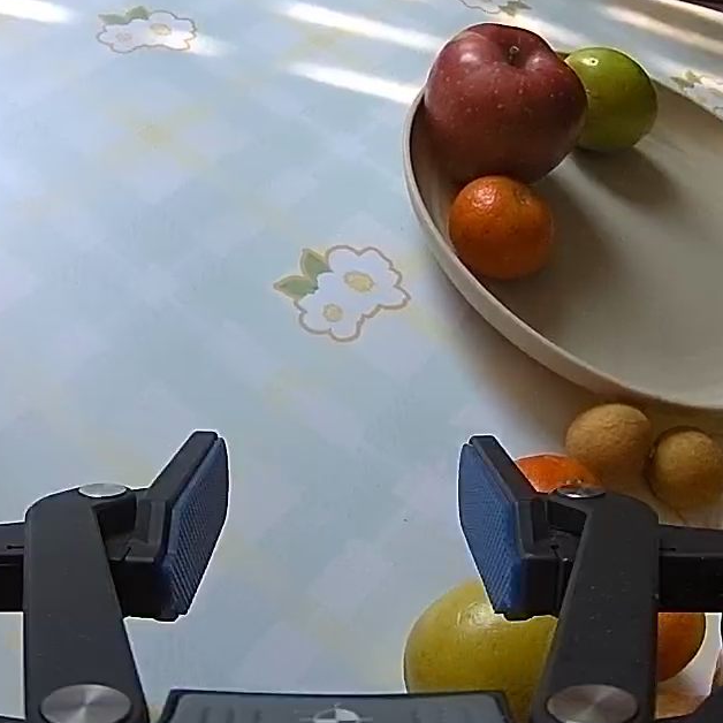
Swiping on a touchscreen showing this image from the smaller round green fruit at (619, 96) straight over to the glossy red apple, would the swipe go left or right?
left

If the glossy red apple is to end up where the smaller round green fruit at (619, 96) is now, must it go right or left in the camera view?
right

